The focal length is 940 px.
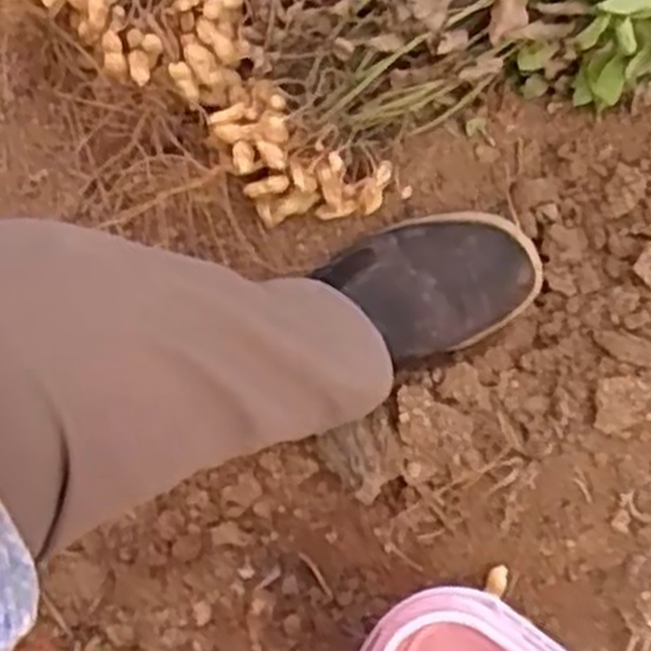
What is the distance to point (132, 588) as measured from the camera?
738 mm

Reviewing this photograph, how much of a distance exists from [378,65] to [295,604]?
401 millimetres

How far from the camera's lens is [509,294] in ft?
2.135

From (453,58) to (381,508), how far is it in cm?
33.2

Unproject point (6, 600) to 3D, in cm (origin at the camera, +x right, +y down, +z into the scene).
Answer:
(-7.7, 6.6, 24.0)

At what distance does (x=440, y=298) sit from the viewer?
2.137 ft

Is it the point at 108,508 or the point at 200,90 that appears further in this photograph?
the point at 200,90

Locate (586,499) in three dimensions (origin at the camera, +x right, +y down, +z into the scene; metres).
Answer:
(0.182, 0.120, 0.679)

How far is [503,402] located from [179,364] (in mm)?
318

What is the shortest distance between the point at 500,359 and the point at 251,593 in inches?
10.15

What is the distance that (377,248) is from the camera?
0.661m

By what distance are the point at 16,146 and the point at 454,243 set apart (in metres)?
0.373

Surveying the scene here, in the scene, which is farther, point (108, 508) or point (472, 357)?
point (472, 357)

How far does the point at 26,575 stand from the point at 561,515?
0.499 m

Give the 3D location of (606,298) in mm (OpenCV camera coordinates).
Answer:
(205, -21, 687)

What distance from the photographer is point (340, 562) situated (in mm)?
748

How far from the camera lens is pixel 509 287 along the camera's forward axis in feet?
2.131

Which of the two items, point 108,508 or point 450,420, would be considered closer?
point 108,508

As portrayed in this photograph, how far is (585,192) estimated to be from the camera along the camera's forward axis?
0.704 metres

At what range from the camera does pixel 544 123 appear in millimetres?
706

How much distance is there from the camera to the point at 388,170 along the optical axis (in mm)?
667
